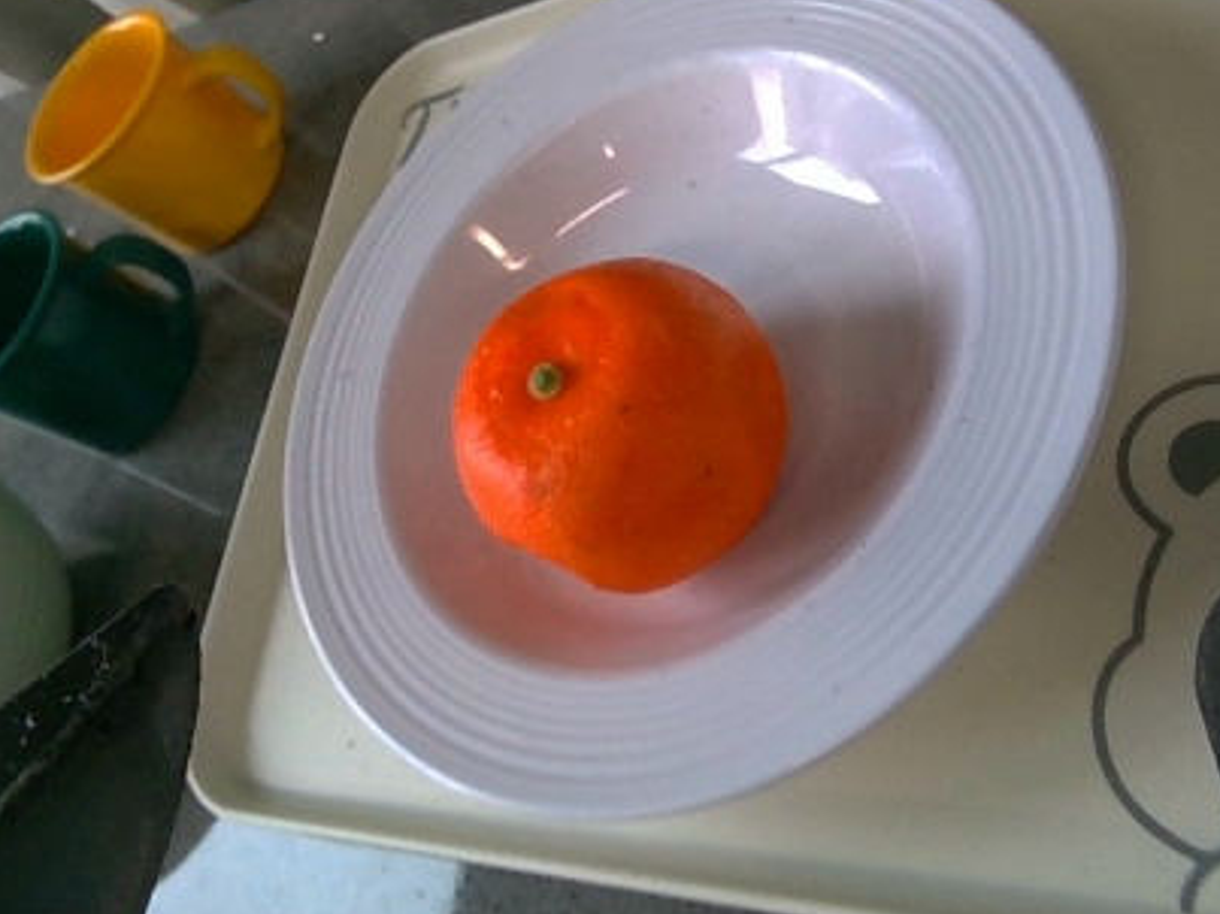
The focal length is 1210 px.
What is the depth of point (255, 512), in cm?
37.3
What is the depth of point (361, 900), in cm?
29.6
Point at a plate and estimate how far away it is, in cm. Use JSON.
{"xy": [818, 128], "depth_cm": 30.5}
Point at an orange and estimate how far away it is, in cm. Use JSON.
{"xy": [622, 401], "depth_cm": 24.3}
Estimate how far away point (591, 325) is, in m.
0.253
